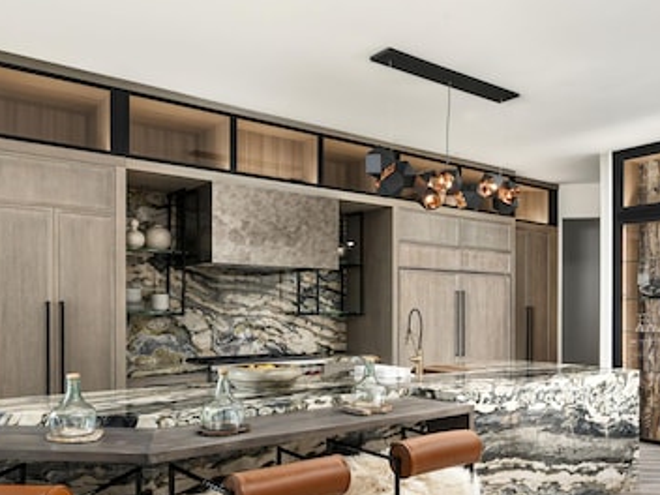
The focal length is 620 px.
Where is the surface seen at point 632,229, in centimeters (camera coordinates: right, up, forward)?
(302, 17, 616)

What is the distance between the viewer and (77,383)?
2.26 meters

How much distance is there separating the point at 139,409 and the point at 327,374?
1524 mm

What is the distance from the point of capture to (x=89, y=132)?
4583mm

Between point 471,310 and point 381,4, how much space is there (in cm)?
396

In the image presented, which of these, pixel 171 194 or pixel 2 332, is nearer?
pixel 2 332

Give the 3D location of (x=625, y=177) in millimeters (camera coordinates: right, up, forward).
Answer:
(2969, 694, 6251)

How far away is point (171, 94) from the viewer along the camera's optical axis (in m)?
4.90

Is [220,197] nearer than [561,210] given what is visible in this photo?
Yes

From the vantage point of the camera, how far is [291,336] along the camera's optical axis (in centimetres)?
604

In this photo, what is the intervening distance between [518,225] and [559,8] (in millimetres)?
4358

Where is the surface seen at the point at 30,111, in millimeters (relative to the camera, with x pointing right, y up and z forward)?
(-2001, 896, 4359)

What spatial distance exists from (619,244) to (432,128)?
2.32m

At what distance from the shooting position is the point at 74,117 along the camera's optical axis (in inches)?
179

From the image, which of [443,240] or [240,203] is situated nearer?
[240,203]

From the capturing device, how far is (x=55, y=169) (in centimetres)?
426

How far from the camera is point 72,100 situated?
14.9 ft

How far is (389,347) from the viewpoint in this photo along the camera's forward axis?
5907 mm

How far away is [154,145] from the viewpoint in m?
4.98

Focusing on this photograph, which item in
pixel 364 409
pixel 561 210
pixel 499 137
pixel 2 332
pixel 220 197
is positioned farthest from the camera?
pixel 561 210

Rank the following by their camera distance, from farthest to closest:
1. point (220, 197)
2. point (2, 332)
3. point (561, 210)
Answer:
point (561, 210)
point (220, 197)
point (2, 332)

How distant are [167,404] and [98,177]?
229 centimetres

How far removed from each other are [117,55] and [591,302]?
241 inches
